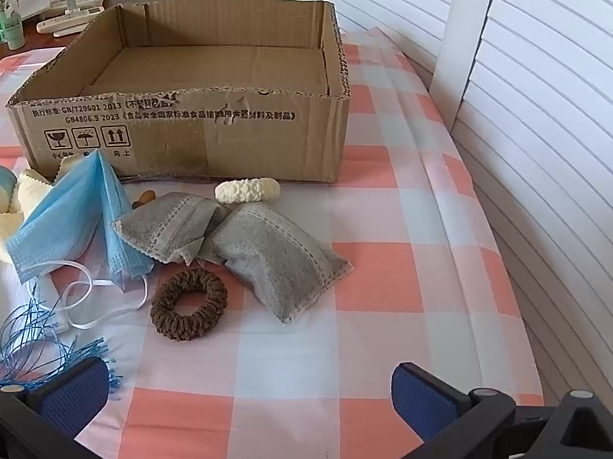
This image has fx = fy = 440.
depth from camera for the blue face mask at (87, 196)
It's roughly 26.5 centimetres from the lens.

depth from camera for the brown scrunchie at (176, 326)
It's roughly 24.2 centimetres from the lens.

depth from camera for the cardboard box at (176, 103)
It's roughly 27.9 centimetres from the lens.

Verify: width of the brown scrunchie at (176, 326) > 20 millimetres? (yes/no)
Yes

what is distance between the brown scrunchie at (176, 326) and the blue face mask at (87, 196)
I get 10.2 centimetres.

